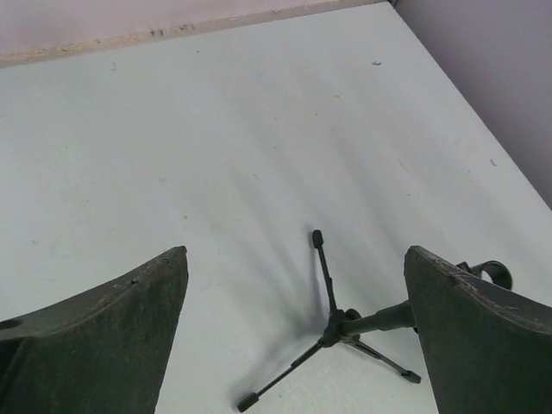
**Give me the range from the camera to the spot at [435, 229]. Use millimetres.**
535 mm.

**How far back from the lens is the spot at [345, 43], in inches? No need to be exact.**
25 in.

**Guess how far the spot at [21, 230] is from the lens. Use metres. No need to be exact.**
0.37 m.

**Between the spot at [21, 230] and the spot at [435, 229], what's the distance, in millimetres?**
511 mm.

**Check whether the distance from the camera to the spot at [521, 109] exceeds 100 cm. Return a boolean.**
False

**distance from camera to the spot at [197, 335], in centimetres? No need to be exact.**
38 cm.

